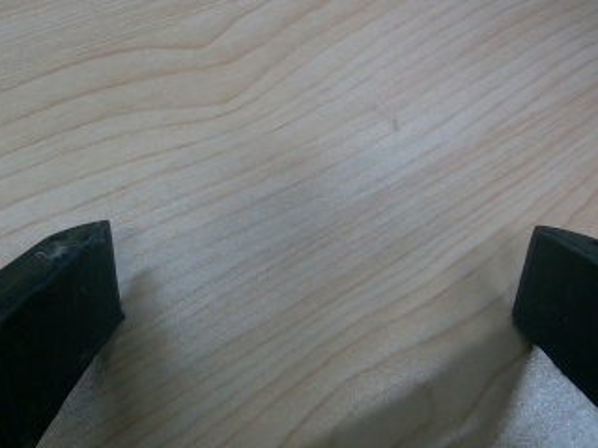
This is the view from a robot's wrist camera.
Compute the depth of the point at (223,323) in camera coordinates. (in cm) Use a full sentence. The point at (223,323) lies at roughly 9.5 cm from the camera.
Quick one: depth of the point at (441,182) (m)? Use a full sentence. The point at (441,182) is at a depth of 0.114 m.
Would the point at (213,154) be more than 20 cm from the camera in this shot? no
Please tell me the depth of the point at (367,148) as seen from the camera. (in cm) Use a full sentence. Along the camera's viewing axis, the point at (367,148) is 11.7 cm out.
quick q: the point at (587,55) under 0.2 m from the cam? yes
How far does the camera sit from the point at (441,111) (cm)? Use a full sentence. In this image, the depth of the point at (441,111) is roughly 12.4 cm.
